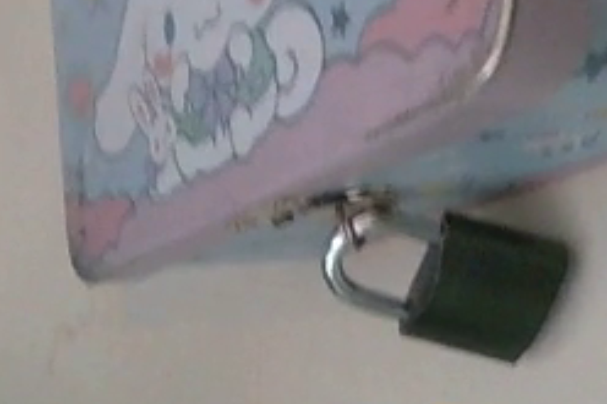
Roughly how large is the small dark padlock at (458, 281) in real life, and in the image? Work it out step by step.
Real size ≈ 5.1 cm
Endpoints: (330, 246), (554, 308)
Size in pixels = sqrt((554 - 330)^2 + (308 - 246)^2) = 232 px
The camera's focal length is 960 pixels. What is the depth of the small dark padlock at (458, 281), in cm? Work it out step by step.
Distance from the camera = focal length * real size / size in pixels = 960 * 5.1 / 232 = 21.1 cm
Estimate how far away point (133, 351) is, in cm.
40.8
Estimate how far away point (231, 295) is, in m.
0.339
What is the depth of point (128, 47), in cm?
22.7
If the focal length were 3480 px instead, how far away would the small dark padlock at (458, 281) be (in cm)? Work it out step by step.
Distance from the camera = focal length * real size / size in pixels = 3480 * 5.1 / 232 = 76.5 cm
